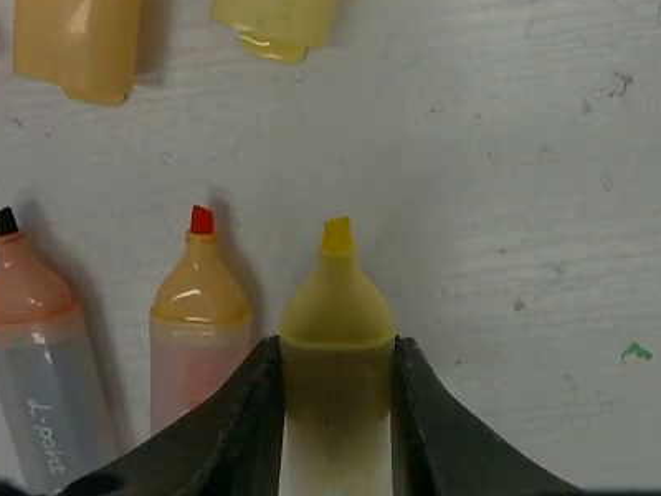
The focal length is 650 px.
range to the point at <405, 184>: 15.0 centimetres
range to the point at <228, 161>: 15.1 centimetres
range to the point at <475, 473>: 7.3 centimetres
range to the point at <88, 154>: 15.3 centimetres
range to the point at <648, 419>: 16.6 centimetres
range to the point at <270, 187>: 15.3 centimetres
